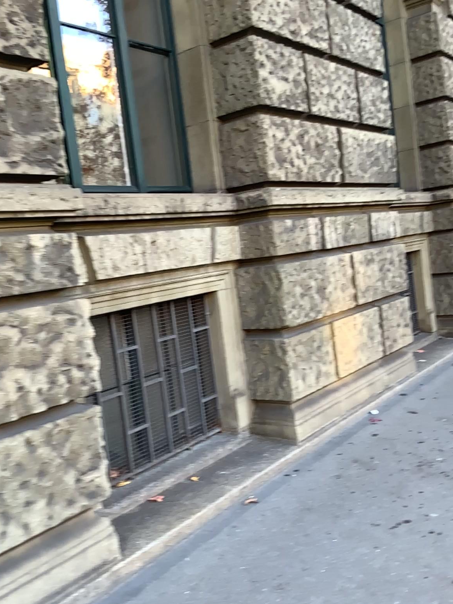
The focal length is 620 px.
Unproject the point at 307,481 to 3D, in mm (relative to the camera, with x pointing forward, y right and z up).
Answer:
(3789, 491, -1092)

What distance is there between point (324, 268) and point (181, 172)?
1295mm

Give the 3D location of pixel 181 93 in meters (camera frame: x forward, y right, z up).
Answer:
(4.36, -0.32, 1.48)

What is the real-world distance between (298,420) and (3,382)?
2.44 metres

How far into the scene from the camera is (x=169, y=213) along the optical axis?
3.77 m

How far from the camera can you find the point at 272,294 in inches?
170

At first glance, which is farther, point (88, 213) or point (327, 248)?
point (327, 248)

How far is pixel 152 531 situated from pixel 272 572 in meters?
0.69

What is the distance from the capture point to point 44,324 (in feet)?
8.84

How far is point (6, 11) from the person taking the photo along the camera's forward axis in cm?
260

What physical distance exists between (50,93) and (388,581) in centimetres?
262

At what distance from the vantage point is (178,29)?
169 inches

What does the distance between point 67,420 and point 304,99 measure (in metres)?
3.04

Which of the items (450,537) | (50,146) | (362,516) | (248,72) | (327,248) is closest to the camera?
(50,146)

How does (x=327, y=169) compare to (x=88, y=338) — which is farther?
(x=327, y=169)

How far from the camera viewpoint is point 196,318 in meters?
4.25

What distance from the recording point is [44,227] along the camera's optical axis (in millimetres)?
2797

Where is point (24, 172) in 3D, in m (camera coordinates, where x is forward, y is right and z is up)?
(2.65, -0.87, 0.56)

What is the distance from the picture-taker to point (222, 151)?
14.0 feet

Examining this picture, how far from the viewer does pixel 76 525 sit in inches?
111

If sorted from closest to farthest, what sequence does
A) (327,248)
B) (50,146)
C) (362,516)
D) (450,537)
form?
(50,146)
(450,537)
(362,516)
(327,248)

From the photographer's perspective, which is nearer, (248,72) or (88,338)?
(88,338)

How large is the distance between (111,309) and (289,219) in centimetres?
161
